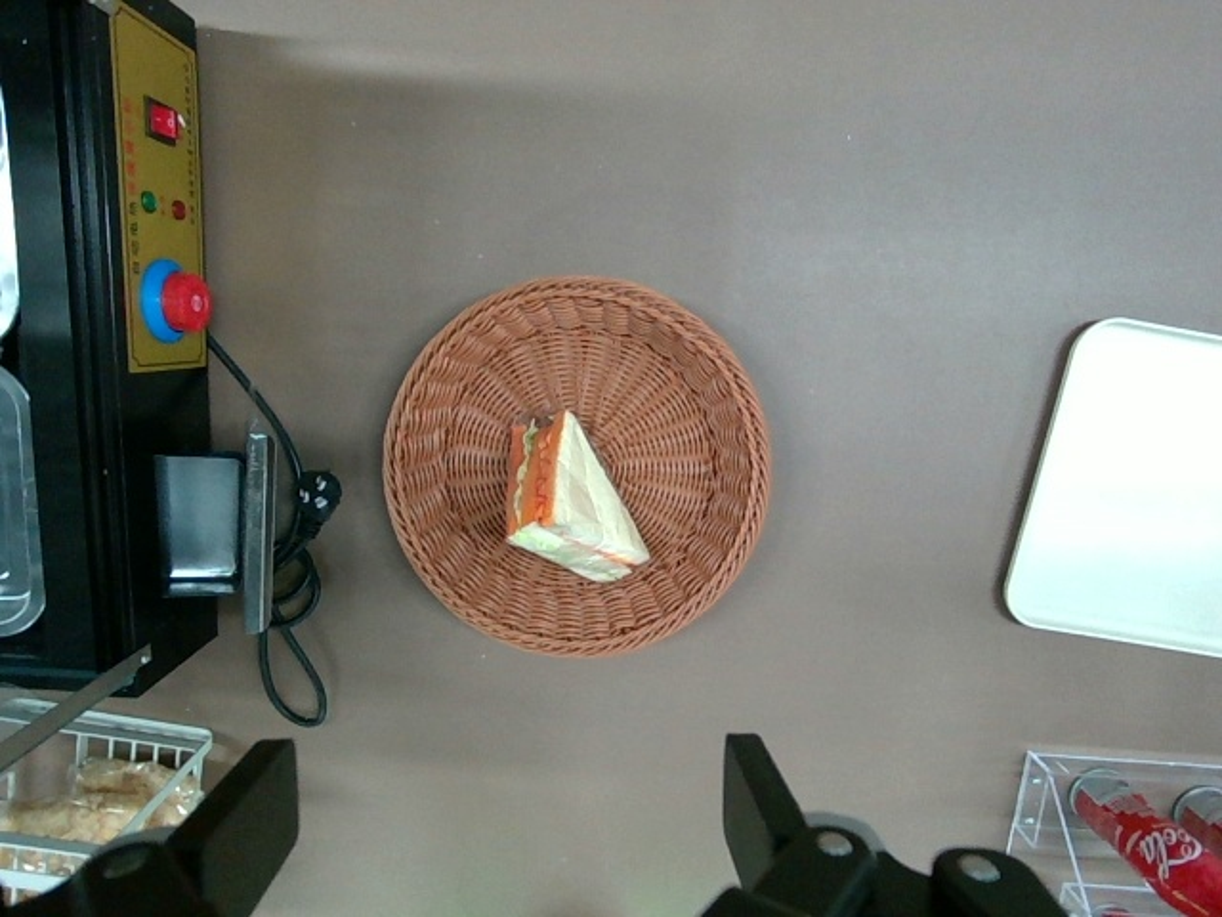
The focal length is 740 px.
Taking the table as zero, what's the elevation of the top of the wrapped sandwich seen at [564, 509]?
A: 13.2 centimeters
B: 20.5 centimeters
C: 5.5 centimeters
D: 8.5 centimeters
A
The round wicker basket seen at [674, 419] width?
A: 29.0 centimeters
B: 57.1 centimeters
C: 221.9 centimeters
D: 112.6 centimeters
A
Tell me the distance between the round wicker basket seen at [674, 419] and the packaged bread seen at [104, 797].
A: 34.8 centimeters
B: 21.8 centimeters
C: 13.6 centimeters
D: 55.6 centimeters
D
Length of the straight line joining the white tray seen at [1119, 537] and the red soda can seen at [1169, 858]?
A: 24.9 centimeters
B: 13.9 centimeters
A
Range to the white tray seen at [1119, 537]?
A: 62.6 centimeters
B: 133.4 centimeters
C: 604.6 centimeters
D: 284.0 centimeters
A
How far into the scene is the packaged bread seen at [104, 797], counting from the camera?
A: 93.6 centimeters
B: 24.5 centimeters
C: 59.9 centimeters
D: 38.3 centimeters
C
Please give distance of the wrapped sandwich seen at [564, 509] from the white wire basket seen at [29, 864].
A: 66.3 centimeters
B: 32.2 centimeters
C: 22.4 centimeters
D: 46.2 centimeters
D
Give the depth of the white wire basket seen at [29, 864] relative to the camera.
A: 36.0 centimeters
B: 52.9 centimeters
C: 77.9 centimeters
B
